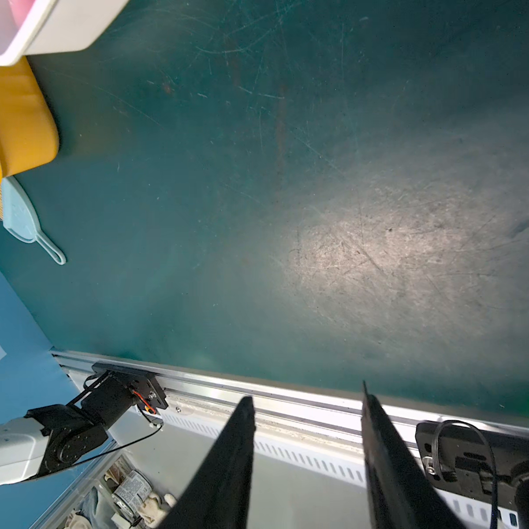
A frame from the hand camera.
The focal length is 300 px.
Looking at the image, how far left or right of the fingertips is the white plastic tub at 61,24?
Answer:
157mm left
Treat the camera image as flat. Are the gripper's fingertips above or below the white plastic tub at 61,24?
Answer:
below
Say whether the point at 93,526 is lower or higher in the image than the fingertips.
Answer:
lower
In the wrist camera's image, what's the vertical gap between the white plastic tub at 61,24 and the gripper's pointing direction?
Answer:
125mm up
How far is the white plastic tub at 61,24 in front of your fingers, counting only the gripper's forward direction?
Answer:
169mm
